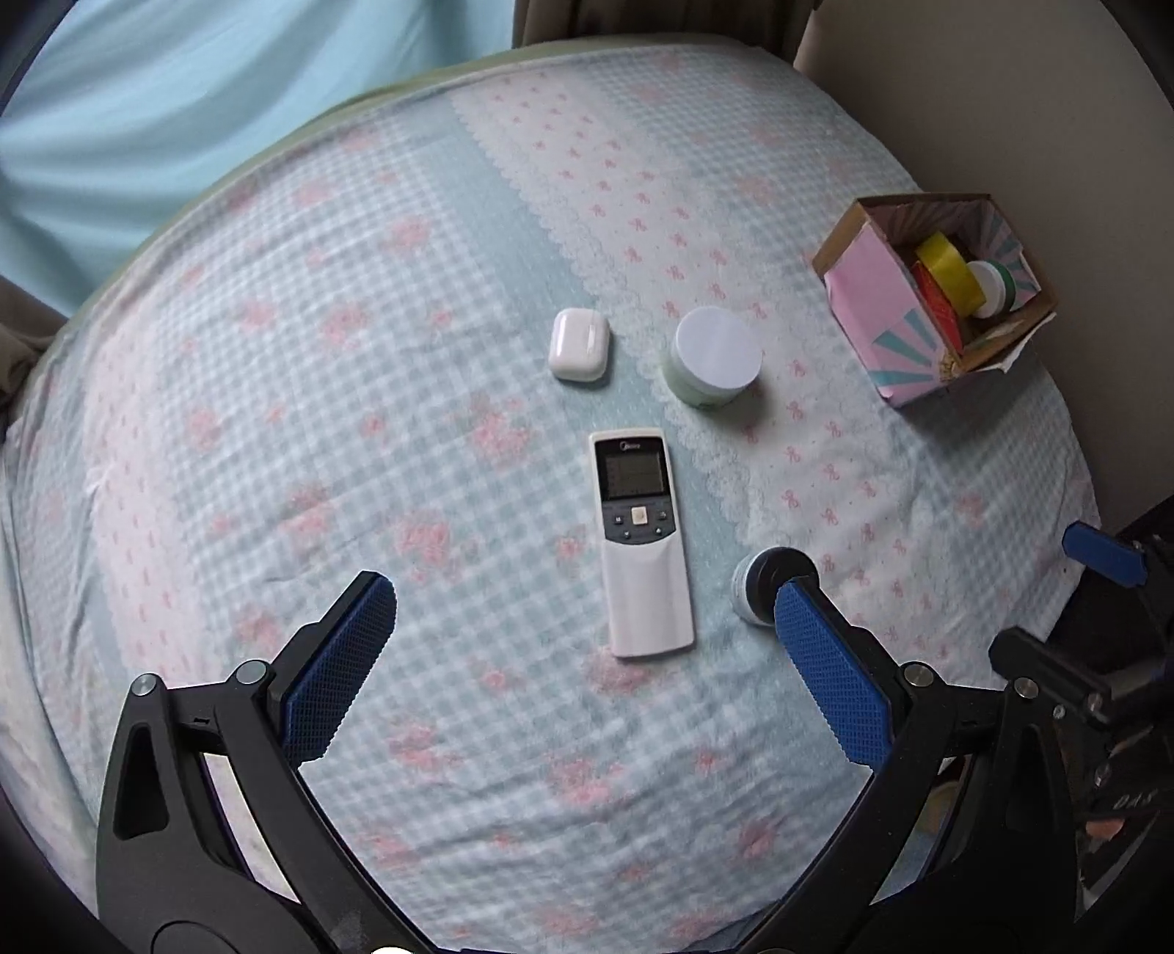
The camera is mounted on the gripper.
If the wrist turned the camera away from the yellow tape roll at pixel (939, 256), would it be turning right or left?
left
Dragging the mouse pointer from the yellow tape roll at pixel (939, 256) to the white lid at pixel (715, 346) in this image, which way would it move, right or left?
left
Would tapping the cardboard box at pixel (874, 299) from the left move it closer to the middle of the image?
no
